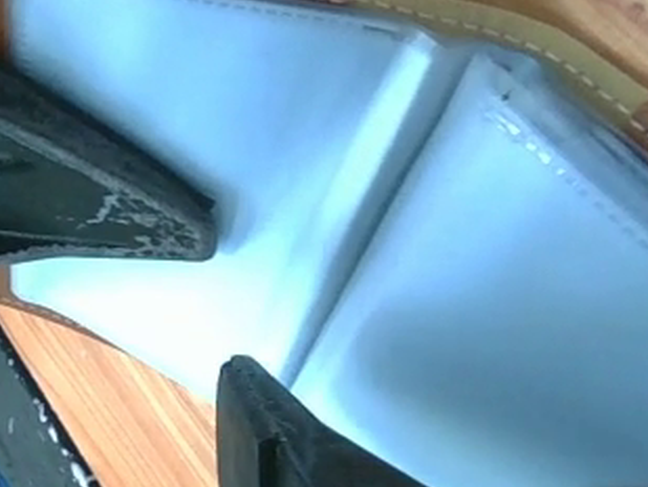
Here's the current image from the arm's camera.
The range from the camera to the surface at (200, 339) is 166 mm.
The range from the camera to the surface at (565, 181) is 118 mm.
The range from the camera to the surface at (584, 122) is 118 mm.
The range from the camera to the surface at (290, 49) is 124 mm.
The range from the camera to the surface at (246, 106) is 132 mm.
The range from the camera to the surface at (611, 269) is 118 mm.
